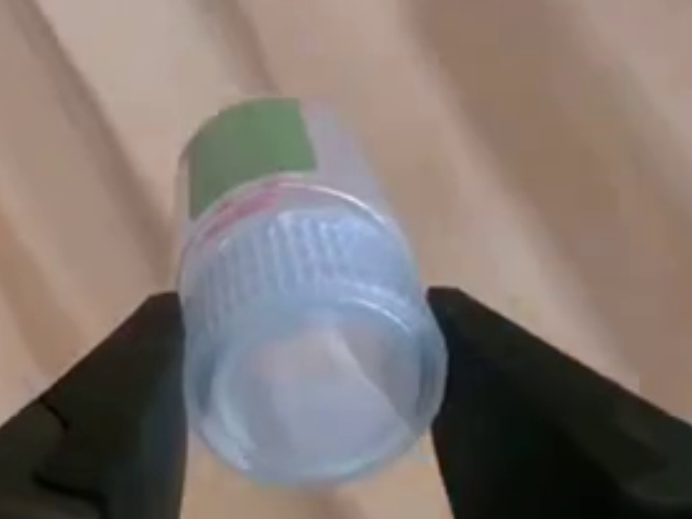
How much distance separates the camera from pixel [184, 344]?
about 9.1 cm
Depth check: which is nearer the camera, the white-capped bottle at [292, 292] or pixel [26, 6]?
the white-capped bottle at [292, 292]
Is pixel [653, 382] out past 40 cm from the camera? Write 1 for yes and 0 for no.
0
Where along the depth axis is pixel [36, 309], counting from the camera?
about 25.0 cm
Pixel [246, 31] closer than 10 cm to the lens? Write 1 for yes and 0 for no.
0
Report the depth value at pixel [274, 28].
about 23.3 cm
